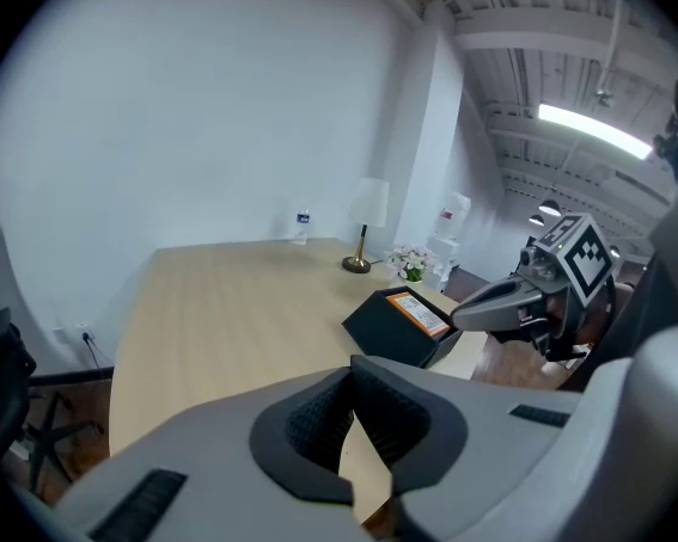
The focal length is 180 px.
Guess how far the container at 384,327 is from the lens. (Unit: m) The depth is 0.371 meters.
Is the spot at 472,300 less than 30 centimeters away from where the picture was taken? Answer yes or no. Yes
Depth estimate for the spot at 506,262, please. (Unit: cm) Close to 330.1 centimeters.
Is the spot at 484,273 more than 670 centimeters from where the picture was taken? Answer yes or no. No
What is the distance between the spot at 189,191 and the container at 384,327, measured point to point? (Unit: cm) It's about 88.6 centimeters.
